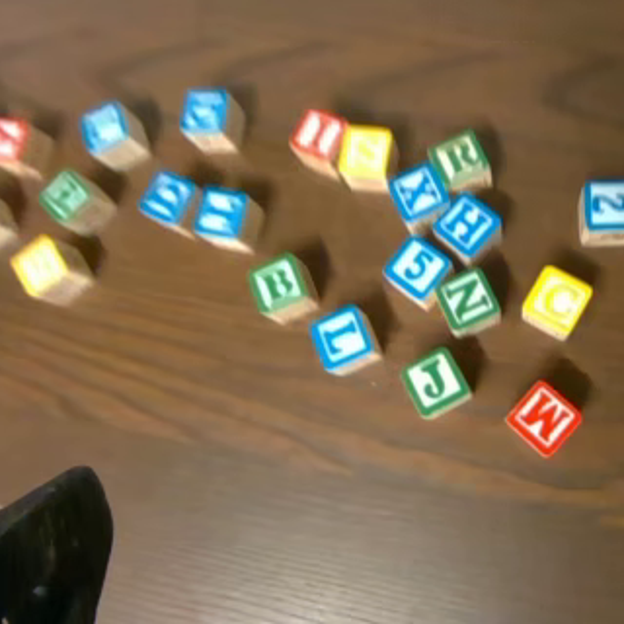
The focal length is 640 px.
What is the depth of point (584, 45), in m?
0.421
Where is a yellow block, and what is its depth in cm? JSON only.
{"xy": [38, 264], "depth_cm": 41.3}
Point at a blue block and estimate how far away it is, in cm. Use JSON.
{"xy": [168, 195], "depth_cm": 40.9}
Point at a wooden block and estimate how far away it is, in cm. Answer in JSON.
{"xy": [558, 299], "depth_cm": 35.3}
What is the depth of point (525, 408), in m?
0.341
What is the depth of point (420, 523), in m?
0.364
